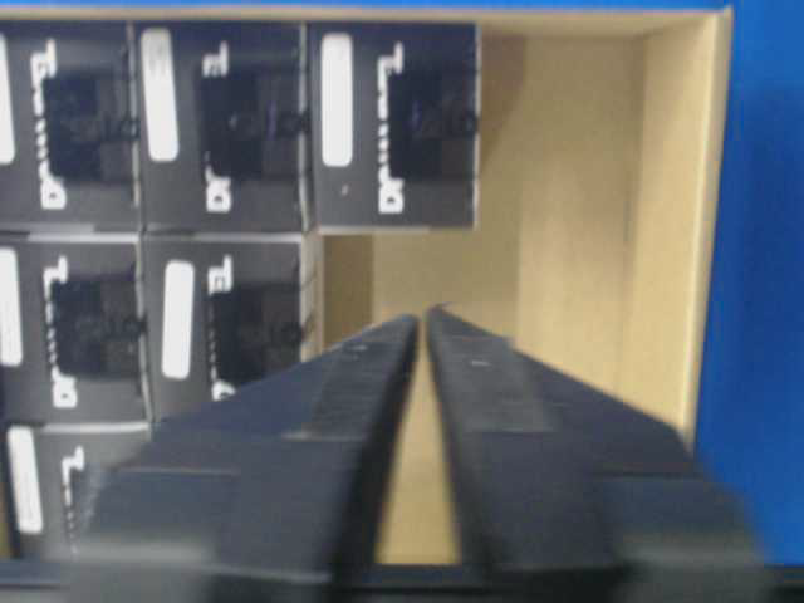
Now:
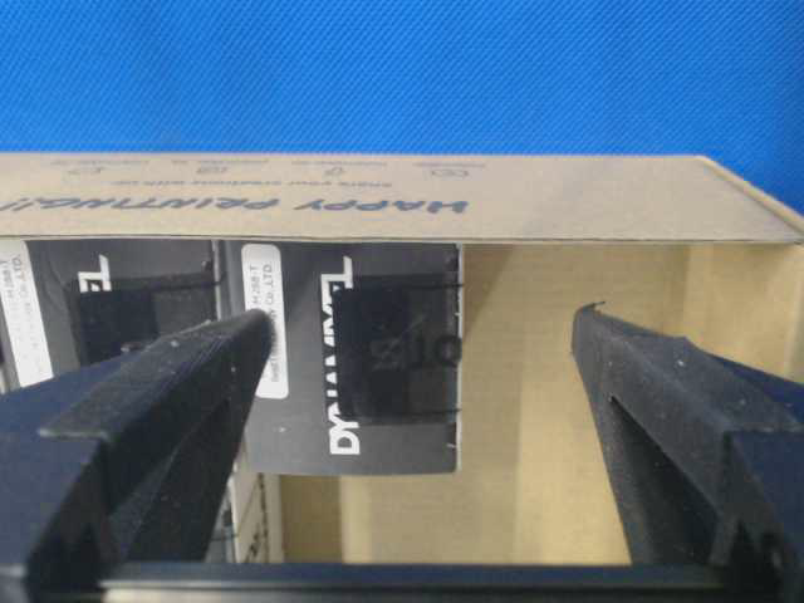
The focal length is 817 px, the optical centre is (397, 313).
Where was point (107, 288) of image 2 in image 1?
[224, 71]
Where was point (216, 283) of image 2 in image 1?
[303, 71]
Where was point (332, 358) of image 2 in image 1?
[383, 130]
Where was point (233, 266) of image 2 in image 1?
[315, 54]
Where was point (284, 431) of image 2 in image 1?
[346, 193]
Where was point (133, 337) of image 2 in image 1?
[239, 109]
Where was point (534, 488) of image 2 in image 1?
[533, 317]
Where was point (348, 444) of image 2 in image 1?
[393, 202]
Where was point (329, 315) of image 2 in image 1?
[383, 94]
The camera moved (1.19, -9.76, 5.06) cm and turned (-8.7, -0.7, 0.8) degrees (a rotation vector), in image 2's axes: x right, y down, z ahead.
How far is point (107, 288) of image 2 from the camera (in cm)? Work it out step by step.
Match in image 1: (224, 71)
Lens distortion: small
With the camera's turn undone = (224, 71) rotated by (8.7, 0.7, -0.8) degrees = (220, -68)
Shift in y = -68 − 288 = -356 px
Pixels from centre = -68 − 313 = -381 px
Depth = (focal length × move down − pixels from centre × move ahead) / shift = (817 × (-9.76) − (-381) × 5.06) / (-356) = (-7973.92 − (-1927.86)) / (-356) = -6046.06 / (-356) = 17.0 cm
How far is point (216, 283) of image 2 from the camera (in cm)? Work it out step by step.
Match in image 1: (303, 71)
Lens distortion: small
With the camera's turn undone = (303, 71) rotated by (8.7, 0.7, -0.8) degrees = (303, -70)
Shift in y = -70 − 283 = -353 px
Pixels from centre = -70 − 313 = -383 px
Depth = (focal length × move down − pixels from centre × move ahead) / shift = (817 × (-9.76) − (-383) × 5.06) / (-353) = (-7973.92 − (-1937.98)) / (-353) = -6035.94 / (-353) = 17.1 cm
